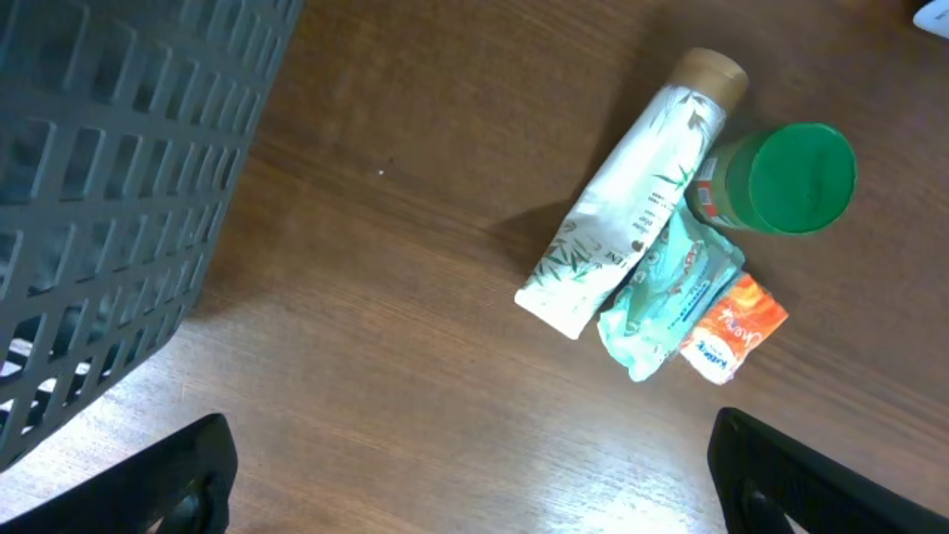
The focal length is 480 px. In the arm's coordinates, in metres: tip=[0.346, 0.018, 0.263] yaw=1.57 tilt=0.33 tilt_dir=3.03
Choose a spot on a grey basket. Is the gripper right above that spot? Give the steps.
Grey basket: at (137, 76)
Going straight down, the gripper lands at: (461, 267)
Error right in the image ~ -0.118 m
Error up in the image ~ 0.092 m
Image right, in the arm's axes = (cos(yaw), sin(yaw)) = (cos(1.57), sin(1.57)) = (0.001, 1.000)
Image up, in the arm's axes = (-sin(yaw), cos(yaw)) = (-1.000, 0.001)
Move = error right * image right + error up * image up = -0.118 * (0.001, 1.000) + 0.092 * (-1.000, 0.001) = (-0.092, -0.118) m
New position = tip + move = (0.346, 0.018) + (-0.092, -0.118) = (0.254, -0.100) m
Distance to move = sqrt((-0.092)**2 + (-0.118)**2) = 0.150 m
Lined up (within 0.02 m)? 0.150 >= 0.02, so no
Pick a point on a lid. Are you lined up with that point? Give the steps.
Lid: at (802, 180)
Going straight down, the gripper lands at: (461, 267)
Error right in the image ~ 0.199 m
Error up in the image ~ 0.063 m
Image right, in the arm's axes = (cos(yaw), sin(yaw)) = (cos(1.57), sin(1.57)) = (0.001, 1.000)
Image up, in the arm's axes = (-sin(yaw), cos(yaw)) = (-1.000, 0.001)
Move = error right * image right + error up * image up = 0.199 * (0.001, 1.000) + 0.063 * (-1.000, 0.001) = (-0.063, 0.199) m
New position = tip + move = (0.346, 0.018) + (-0.063, 0.199) = (0.283, 0.217) m
Distance to move = sqrt((-0.063)**2 + 0.199**2) = 0.209 m
Lined up (within 0.02 m)? 0.209 >= 0.02, so no
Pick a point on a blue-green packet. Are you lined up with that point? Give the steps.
Blue-green packet: at (690, 266)
Going straight down, the gripper lands at: (461, 267)
Error right in the image ~ 0.156 m
Error up in the image ~ 0.007 m
Image right, in the arm's axes = (cos(yaw), sin(yaw)) = (cos(1.57), sin(1.57)) = (0.001, 1.000)
Image up, in the arm's axes = (-sin(yaw), cos(yaw)) = (-1.000, 0.001)
Move = error right * image right + error up * image up = 0.156 * (0.001, 1.000) + 0.007 * (-1.000, 0.001) = (-0.007, 0.156) m
New position = tip + move = (0.346, 0.018) + (-0.007, 0.156) = (0.339, 0.174) m
Distance to move = sqrt((-0.007)**2 + 0.156**2) = 0.156 m
Lined up (within 0.02 m)? 0.156 >= 0.02, so no
